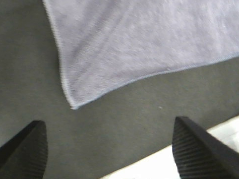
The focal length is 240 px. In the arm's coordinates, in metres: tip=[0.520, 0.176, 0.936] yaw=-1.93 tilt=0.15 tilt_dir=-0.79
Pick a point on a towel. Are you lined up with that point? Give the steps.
Towel: pixel (158, 23)
Going straight down, the gripper lands at: (95, 61)
Error right in the picture: about 0.081 m
Error up in the picture: about 0.050 m
Picture right, in the arm's axes = (cos(yaw), sin(yaw)) = (cos(-1.93), sin(-1.93)) = (-0.352, -0.936)
Picture up, in the arm's axes = (-sin(yaw), cos(yaw)) = (0.936, -0.352)
Move = error right * picture right + error up * picture up = 0.081 * (-0.352, -0.936) + 0.050 * (0.936, -0.352) = (0.018, -0.093) m
Target = tip + move = (0.520, 0.176) + (0.018, -0.093) = (0.538, 0.083) m
Length of the move = sqrt(0.018^2 + (-0.093)^2) = 0.095 m
Lined up (within 0.02 m)? 0.095 >= 0.02, so no
